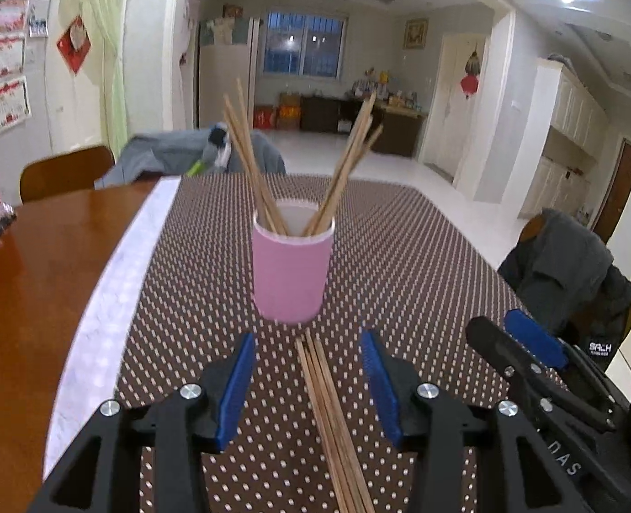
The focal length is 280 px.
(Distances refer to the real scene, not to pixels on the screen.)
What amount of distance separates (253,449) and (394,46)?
204.17 inches

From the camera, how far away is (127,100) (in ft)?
5.484

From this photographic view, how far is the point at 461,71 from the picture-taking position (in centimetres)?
255.2

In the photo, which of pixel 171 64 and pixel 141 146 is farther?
pixel 171 64

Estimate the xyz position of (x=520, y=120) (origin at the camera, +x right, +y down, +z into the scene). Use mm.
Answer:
(2202, -1476, 2146)

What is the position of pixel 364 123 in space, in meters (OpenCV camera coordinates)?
(0.052, -0.140, 0.269)

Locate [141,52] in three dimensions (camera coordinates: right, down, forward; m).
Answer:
(-1.362, -1.653, 1.476)

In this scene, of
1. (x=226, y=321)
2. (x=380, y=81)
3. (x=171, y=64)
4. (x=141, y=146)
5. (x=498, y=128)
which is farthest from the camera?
(x=380, y=81)

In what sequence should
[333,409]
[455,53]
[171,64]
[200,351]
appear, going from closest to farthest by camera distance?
[333,409] → [200,351] → [171,64] → [455,53]

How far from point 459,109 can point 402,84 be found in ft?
4.280

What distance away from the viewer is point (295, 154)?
10.141 ft

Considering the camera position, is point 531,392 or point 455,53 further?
point 455,53

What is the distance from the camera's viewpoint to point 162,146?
652mm

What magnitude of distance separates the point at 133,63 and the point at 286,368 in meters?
2.535

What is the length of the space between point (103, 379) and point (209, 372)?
0.726ft

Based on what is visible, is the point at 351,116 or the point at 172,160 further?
the point at 351,116

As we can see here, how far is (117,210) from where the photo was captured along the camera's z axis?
449 millimetres

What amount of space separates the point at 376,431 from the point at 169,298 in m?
0.267

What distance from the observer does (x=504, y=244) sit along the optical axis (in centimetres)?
206.5

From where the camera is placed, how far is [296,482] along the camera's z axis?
6.54 inches

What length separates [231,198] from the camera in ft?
1.710

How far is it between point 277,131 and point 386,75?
2053mm

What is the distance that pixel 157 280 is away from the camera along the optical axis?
12.66 inches
